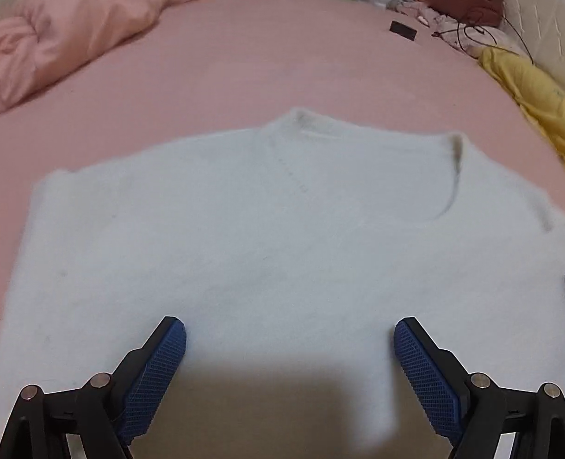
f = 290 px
Question: Tell me the distance from the viewpoint to pixel <401, 131>. No need to be exact. Tell me briefly.
Answer: In this image, the depth of pixel <401, 131> is roughly 0.24 meters.

Question: Estimate how far pixel <462, 125> lies from pixel <185, 407> in the physical scene. No need to be exact. Tell me briefly.
Answer: A string stretched from pixel <185, 407> to pixel <462, 125> would measure 0.38 meters.

Question: Pixel <168, 411> and pixel <504, 235>: distance? No need to be exact. Tell me briefly.
Answer: Taking depth into account, pixel <168, 411> and pixel <504, 235> are 0.24 meters apart.

Question: Roughly how far is pixel <256, 211> from pixel <167, 246> in the actual scene? No need to be exact. Tell me briefly.
Answer: Taking depth into account, pixel <256, 211> and pixel <167, 246> are 0.05 meters apart.

Question: How much distance separates the camera from pixel <185, 407>? No need to be exact. Tell me briefly.
Answer: The distance from the camera to pixel <185, 407> is 0.10 meters.

Question: depth from camera for pixel <462, 125>
No need to be exact. Tell me briefly.
Answer: Pixel <462, 125> lies at roughly 0.29 meters from the camera.

